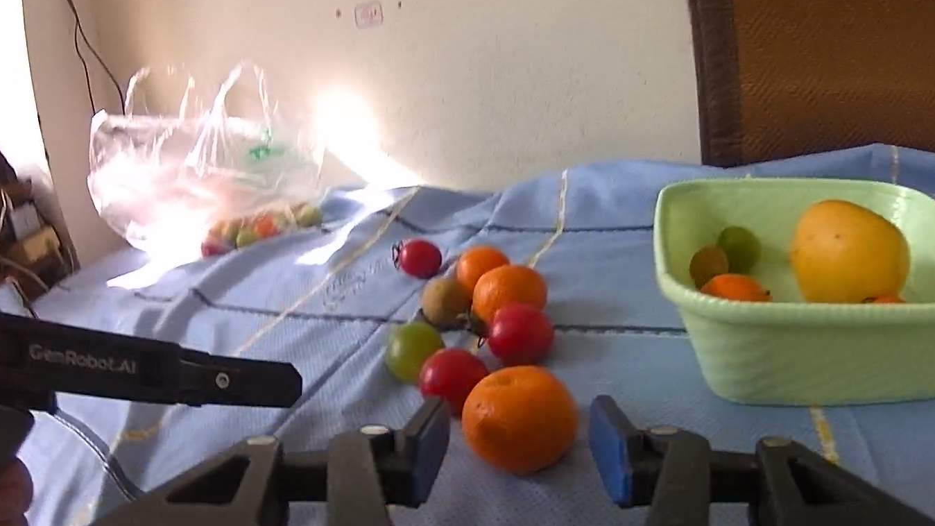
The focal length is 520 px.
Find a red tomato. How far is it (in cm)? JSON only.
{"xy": [522, 333], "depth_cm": 22.9}
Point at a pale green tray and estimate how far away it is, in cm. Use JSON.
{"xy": [784, 352], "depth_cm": 16.1}
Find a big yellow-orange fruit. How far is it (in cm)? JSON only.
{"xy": [850, 255], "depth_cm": 19.2}
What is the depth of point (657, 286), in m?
0.29
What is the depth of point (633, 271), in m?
0.32
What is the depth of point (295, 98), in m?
0.54
